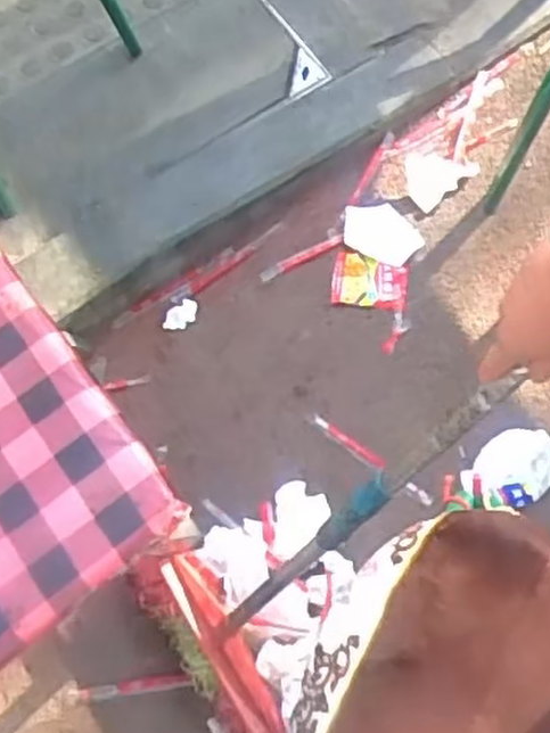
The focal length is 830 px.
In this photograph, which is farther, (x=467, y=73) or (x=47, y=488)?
(x=467, y=73)

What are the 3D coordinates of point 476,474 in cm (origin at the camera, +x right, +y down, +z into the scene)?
(29.4, 15.5, 120.8)

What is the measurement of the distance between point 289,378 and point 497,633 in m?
0.607

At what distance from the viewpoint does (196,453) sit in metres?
1.258

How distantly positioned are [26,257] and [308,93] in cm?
52.2

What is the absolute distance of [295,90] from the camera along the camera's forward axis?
4.498ft

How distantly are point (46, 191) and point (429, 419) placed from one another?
0.683 meters

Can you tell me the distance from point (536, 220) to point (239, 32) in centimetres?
59.4

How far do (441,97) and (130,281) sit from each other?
617 mm

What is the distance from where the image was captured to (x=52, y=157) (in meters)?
1.329

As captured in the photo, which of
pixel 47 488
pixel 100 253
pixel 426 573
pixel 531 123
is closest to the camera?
pixel 47 488

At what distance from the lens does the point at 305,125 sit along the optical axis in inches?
52.64

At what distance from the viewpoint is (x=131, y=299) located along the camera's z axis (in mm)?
1330

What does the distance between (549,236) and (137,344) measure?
681mm

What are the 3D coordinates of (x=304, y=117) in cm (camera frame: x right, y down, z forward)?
(4.8, -41.1, 134.4)

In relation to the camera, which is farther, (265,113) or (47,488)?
(265,113)

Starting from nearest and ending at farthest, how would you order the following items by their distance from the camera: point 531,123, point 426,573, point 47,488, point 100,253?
point 47,488
point 426,573
point 531,123
point 100,253

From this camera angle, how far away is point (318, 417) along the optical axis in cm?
128.0

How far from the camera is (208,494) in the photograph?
1233 mm

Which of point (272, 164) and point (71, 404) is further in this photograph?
point (272, 164)

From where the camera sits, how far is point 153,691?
120.8cm

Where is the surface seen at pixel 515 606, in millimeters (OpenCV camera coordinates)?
(222, 219, 774)

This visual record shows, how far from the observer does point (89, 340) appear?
1345 millimetres
